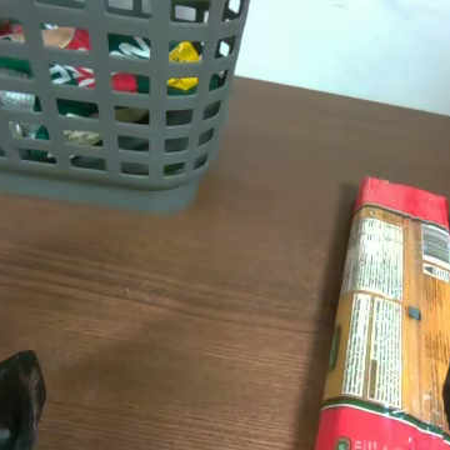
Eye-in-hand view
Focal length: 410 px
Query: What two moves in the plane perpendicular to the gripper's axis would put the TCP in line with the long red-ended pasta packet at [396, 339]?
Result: 92 mm right, 97 mm down
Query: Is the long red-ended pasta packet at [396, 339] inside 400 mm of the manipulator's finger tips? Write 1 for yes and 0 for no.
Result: 1
